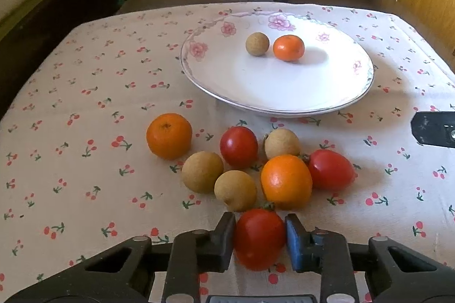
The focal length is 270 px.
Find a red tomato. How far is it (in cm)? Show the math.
Pixel: (258, 239)
Endpoints: (259, 208), (259, 271)
Size in the image = 271 - 208 = 63 px
Actual size: about 3.4 cm
Depth = focal length * actual size / size in the image = 270 * 3.4 / 63 = 14.6 cm
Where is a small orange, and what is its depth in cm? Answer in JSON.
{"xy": [289, 47], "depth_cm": 26.0}
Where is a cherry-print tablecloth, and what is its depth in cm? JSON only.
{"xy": [80, 101], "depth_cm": 22.8}
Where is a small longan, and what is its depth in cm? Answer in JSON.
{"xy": [257, 43], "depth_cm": 26.7}
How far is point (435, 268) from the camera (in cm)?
6.8
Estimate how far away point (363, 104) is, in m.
0.253
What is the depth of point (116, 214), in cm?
16.6
